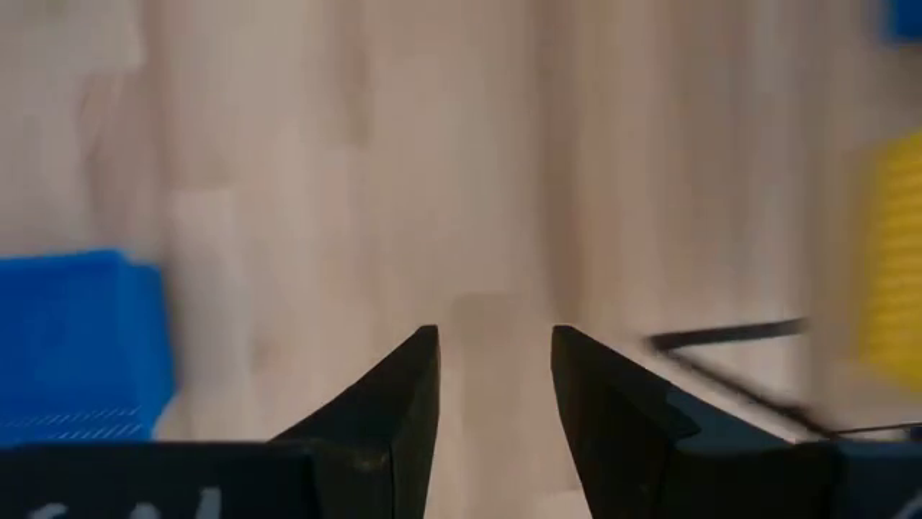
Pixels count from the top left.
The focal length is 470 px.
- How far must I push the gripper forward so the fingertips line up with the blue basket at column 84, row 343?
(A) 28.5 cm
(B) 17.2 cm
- B
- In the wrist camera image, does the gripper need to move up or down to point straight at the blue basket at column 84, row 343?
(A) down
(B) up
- A
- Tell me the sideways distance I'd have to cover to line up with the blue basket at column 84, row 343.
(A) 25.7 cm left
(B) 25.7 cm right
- A
